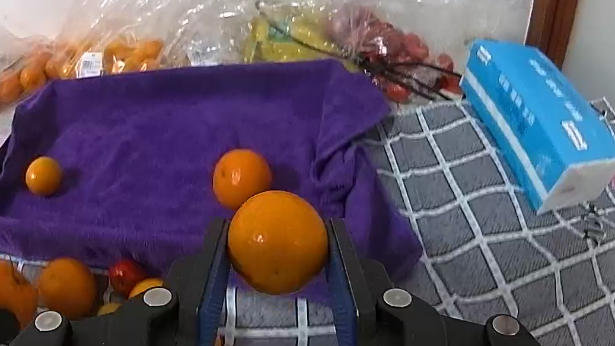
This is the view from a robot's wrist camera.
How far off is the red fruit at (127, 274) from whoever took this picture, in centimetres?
20.1 cm.

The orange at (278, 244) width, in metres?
0.030 m.

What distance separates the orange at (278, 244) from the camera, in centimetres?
9.8 cm.

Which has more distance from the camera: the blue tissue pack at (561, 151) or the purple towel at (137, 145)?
The purple towel.

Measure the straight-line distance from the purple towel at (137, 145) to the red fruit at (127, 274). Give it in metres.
0.147 m.

